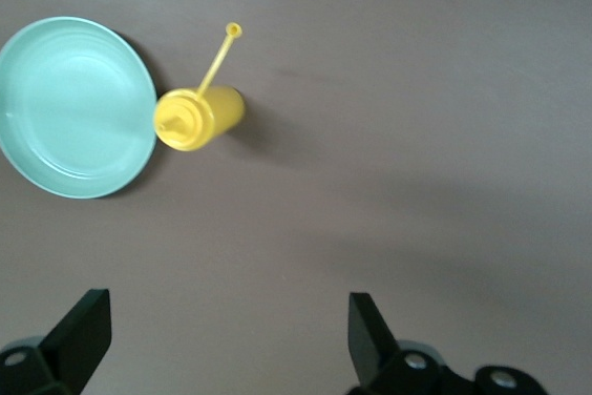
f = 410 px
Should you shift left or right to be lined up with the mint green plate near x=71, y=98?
left

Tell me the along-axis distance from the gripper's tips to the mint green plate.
around 312mm

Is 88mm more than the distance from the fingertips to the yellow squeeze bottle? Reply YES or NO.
NO

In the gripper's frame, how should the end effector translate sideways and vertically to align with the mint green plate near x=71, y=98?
left 201mm; up 87mm

